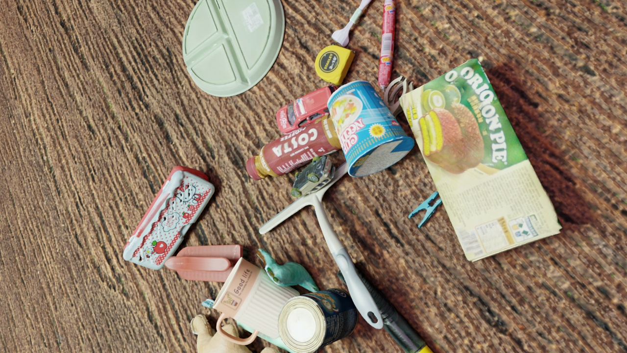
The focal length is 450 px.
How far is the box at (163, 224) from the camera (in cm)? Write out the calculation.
Edge pixels: (199, 171), (141, 265)
Physical size ≈ 19.9 cm
Apparent size = sqrt((199 - 141)^2 + (265 - 171)^2) = 110 px
Depth = focal length * physical size / apparent size = 450 * 19.9 / 110 = 81.4 cm
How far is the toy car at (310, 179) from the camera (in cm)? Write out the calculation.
Edge pixels: (291, 195), (331, 161)
Physical size ≈ 8.1 cm
Apparent size = sqrt((331 - 291)^2 + (195 - 161)^2) = 52 px
Depth = focal length * physical size / apparent size = 450 * 8.1 / 52 = 70.1 cm
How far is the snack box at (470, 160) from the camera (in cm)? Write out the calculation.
Edge pixels: (433, 79), (517, 246)
Physical size ≈ 24.3 cm
Apparent size = sqrt((517 - 433)^2 + (246 - 79)^2) = 187 px
Depth = focal length * physical size / apparent size = 450 * 24.3 / 187 = 58.5 cm
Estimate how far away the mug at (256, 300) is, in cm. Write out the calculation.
Edge pixels: (266, 273), (227, 340)
Physical size ≈ 11.6 cm
Apparent size = sqrt((266 - 227)^2 + (340 - 273)^2) = 78 px
Depth = focal length * physical size / apparent size = 450 * 11.6 / 78 = 66.9 cm
